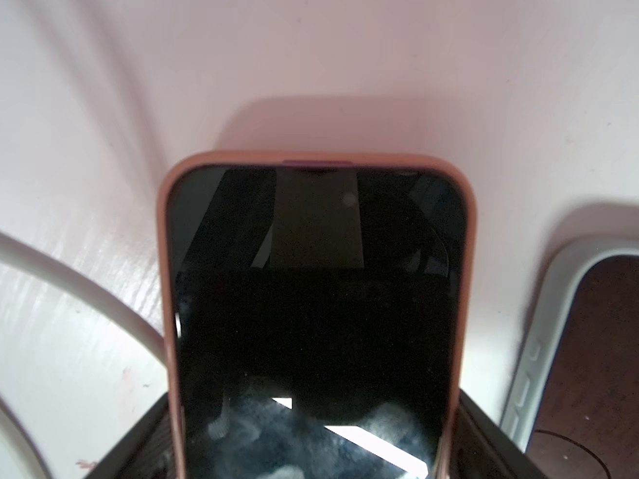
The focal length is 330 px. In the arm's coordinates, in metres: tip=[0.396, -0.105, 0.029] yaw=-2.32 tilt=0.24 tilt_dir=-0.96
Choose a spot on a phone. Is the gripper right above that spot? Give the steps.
Phone: pixel (317, 252)
Where the gripper would land: (312, 403)
Gap right in the image: about 0.001 m
Gap up in the image: about 0.046 m
Image right, in the arm's axes = (cos(yaw), sin(yaw)) = (cos(-2.32), sin(-2.32)) = (-0.681, -0.732)
Image up, in the arm's axes = (-sin(yaw), cos(yaw)) = (0.732, -0.681)
Move = gap right * image right + gap up * image up = 0.001 * (-0.681, -0.732) + 0.046 * (0.732, -0.681) = (0.033, -0.032) m
Goal = tip + move = (0.396, -0.105) + (0.033, -0.032) = (0.429, -0.137) m
Length of the move = sqrt(0.033^2 + (-0.032)^2) = 0.046 m
Lined up (within 0.02 m)? 0.046 >= 0.02, so no
